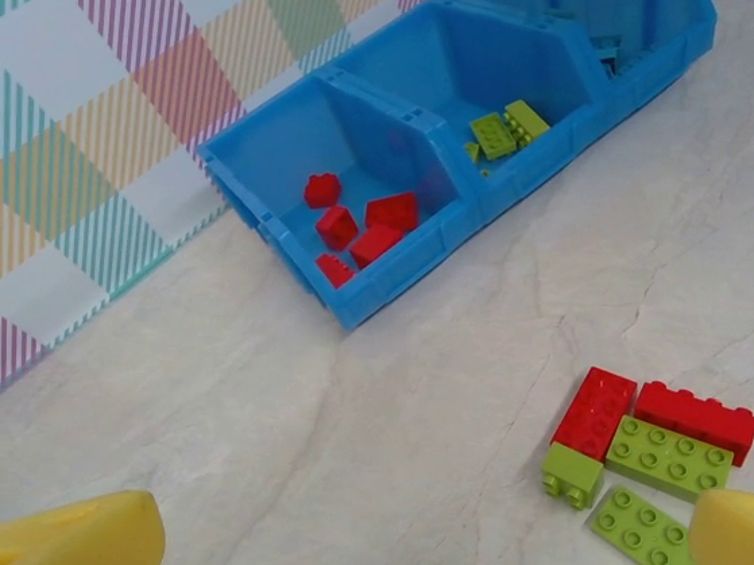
which way to slide the red lego at [586, 430] so it lines up with the gripper, left or right in the photo? Left.
To get to the lime green brick at [571, 475] in this view, which way must the blue tray at [379, 117] slide, left or right? Right.
In camera depth, does carrying the blue tray at [379, 117] to the lime green lego at [681, 465] take it farther from the lens or closer to the lens? Closer.
The lime green lego at [681, 465] is the goal: which vertical direction on screen gets the blue tray at [379, 117] there? Down.
Look at the lime green lego at [681, 465]: is the blue tray at [379, 117] to its left or its right in the photo? Left.
Which way in the image, up or down, should the robot move the blue tray at [379, 117] to put it at the lime green brick at [571, 475]? Down.
